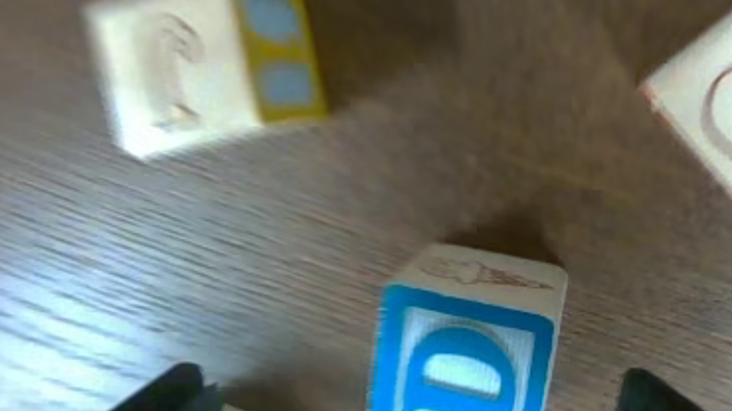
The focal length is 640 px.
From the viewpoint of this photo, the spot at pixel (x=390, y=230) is 144 millimetres away.
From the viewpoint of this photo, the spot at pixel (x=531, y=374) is 107 millimetres away.
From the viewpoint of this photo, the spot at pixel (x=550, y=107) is 127 millimetres away.
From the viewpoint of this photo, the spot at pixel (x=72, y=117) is 170 millimetres away.
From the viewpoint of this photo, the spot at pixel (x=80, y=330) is 181 millimetres away.
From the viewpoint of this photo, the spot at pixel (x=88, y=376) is 183 millimetres away.
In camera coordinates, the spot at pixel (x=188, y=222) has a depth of 162 millimetres.
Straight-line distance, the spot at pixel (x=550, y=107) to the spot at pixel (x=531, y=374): 53 millimetres.
